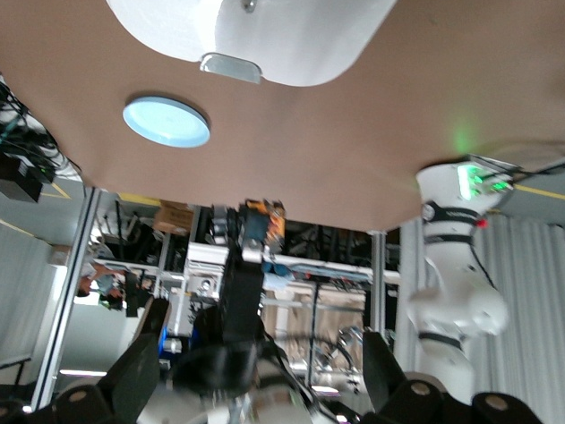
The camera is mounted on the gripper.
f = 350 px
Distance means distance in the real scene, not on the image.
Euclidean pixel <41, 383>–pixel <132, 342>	1308 mm.
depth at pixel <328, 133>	773 mm.
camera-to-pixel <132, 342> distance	146 mm.
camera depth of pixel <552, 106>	610 mm.
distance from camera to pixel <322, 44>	326 mm.
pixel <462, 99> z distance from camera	617 mm.
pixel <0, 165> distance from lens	971 mm.
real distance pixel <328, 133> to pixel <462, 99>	272 mm.
